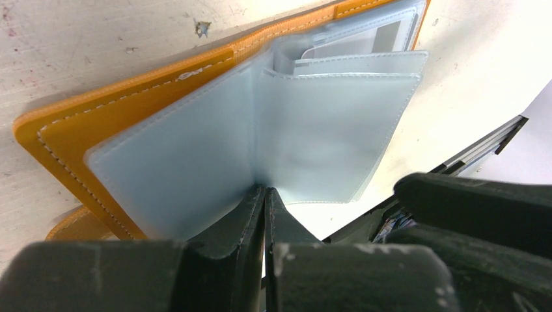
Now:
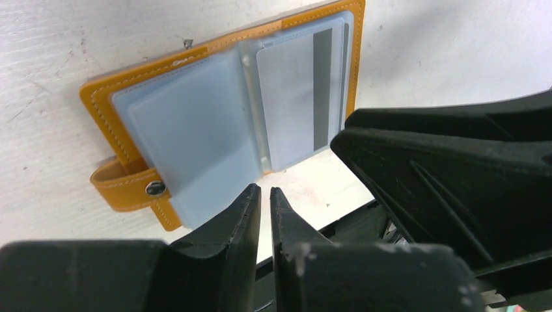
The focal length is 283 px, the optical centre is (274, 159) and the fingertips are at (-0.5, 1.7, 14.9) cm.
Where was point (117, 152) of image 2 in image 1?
[85, 202]
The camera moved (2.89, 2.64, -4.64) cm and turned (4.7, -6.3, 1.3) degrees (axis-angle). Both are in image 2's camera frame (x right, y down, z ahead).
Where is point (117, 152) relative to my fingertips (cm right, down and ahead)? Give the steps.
Same point in image 1: (85, 202)
Lens distortion: small
Without the rotation = (85, 202) rotated by (-4.7, 6.3, -1.3) degrees = (126, 226)
Parallax in y = 226 - 152 = 74 px
Pixels from centre = 226 - 159 = 67 px
Depth = (focal length * move down - pixels from centre * move ahead) / parallax = (283 * 2.64 - 67 * (-4.64)) / 74 = (747.12 - (-310.88)) / 74 = 1058 / 74 = 14.3 cm
Right of the camera = (x - centre x) * depth / focal length = (117 - 274) * 14.3 / 283 = -7.9 cm
Down from the camera = (y - centre y) * depth / focal length = (152 - 159) * 14.3 / 283 = -0.4 cm
Offset = (right, down, depth) - fingertips = (-7.9, -0.4, 14.3) - (-0.5, 1.7, 14.9) = (-7.4, -2.1, -0.6) cm
Would the fingertips close on that exact spot? no
